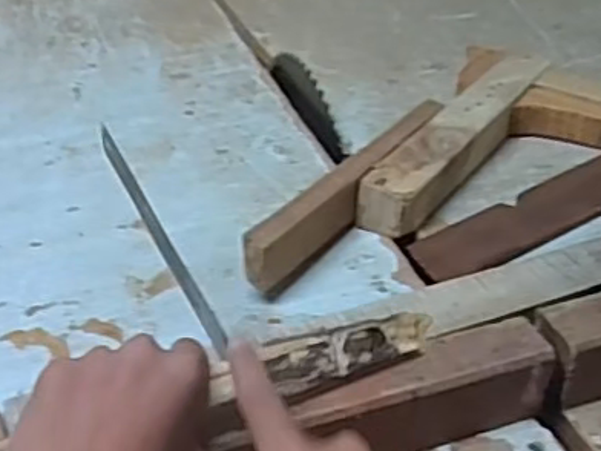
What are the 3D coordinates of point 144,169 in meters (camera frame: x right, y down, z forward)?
(-0.125, -0.045, 0.700)

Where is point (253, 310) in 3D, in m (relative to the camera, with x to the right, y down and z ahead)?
(-0.030, 0.054, 0.552)

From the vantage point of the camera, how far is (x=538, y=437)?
45.9 centimetres

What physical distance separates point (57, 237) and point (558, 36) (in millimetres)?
568

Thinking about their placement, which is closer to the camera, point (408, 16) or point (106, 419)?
point (106, 419)

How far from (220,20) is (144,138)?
262 mm

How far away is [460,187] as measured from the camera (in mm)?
673

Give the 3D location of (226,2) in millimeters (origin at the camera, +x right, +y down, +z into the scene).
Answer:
(-85, -253, 998)

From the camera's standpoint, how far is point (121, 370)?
36.5cm

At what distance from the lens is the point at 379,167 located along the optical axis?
61.8cm

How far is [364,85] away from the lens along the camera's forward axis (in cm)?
82.9

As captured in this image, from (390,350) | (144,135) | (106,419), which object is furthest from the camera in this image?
(144,135)

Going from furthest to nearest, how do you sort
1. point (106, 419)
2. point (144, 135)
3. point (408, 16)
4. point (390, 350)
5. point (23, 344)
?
point (408, 16)
point (144, 135)
point (23, 344)
point (390, 350)
point (106, 419)

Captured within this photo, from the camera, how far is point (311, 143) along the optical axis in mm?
720

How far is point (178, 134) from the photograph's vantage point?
29.42 inches

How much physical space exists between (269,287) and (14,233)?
203 mm

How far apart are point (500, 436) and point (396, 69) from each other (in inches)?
18.83

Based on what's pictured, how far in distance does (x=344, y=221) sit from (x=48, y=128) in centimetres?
29.7

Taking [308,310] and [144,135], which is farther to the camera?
[144,135]

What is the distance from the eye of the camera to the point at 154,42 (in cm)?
91.0

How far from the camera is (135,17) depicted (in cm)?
96.2
